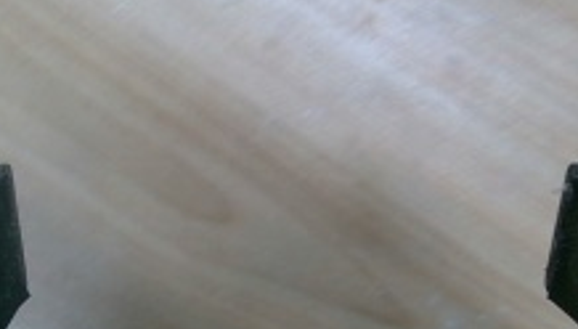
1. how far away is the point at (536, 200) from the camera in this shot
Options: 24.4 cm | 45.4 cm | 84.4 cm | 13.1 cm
13.1 cm
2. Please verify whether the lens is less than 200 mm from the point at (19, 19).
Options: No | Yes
Yes
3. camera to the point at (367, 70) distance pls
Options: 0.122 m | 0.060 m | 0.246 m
0.122 m
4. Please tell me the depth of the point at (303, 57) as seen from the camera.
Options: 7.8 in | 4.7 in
4.7 in
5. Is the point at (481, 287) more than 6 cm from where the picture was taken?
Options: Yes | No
Yes
